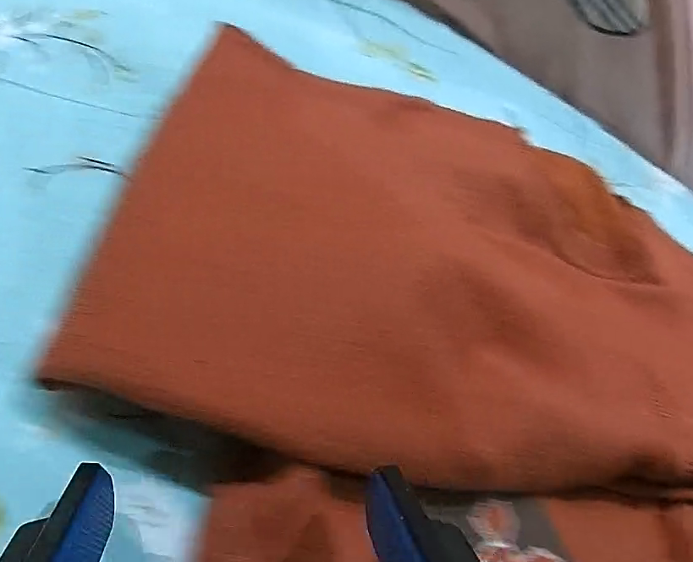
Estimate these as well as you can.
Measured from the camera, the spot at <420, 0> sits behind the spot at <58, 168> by 0.25 metres.
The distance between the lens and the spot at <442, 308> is 0.18 metres.
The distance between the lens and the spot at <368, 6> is 0.40 metres.
